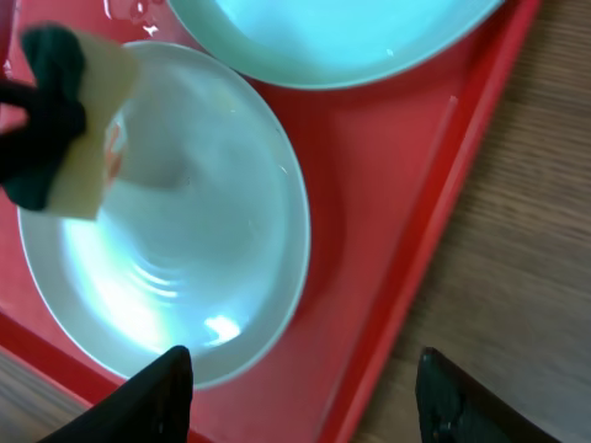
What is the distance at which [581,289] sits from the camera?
168 mm

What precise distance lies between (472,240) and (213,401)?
173mm

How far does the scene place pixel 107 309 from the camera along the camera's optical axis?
248 millimetres

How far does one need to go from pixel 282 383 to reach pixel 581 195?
17.2 centimetres

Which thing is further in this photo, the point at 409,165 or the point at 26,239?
the point at 26,239

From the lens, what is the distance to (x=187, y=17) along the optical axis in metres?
0.196

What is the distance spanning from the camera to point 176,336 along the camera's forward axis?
0.774 ft

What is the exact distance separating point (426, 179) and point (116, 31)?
7.55 inches

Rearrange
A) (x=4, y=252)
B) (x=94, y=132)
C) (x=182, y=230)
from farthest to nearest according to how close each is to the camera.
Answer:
(x=4, y=252)
(x=182, y=230)
(x=94, y=132)

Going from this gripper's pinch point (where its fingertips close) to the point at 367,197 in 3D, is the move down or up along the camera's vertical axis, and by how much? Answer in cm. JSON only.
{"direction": "up", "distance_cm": 4.6}

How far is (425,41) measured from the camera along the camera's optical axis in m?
0.169

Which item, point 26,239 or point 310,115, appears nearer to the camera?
point 310,115

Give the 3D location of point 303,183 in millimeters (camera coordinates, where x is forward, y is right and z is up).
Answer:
(185, 4, 17)

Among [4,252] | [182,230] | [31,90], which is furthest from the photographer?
[4,252]

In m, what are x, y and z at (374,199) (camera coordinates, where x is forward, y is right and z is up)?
(0.192, 0.038, 0.010)

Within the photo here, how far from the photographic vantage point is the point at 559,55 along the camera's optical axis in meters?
0.161

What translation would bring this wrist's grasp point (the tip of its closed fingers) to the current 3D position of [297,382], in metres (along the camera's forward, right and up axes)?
(0.123, -0.001, -0.053)

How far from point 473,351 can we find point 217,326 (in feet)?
0.440

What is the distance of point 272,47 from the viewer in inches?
7.72

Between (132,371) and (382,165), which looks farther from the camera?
(132,371)

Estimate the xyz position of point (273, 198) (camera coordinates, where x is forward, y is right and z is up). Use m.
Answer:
(0.205, -0.011, 0.012)

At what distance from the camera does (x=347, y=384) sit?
0.206 m

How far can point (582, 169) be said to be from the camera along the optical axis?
16.3cm

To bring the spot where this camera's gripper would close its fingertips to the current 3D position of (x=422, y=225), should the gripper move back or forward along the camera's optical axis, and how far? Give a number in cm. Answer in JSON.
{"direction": "forward", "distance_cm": 7.9}

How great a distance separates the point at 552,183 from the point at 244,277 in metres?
0.153

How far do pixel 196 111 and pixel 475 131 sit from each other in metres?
0.137

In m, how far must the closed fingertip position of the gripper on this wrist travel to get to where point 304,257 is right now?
0.093
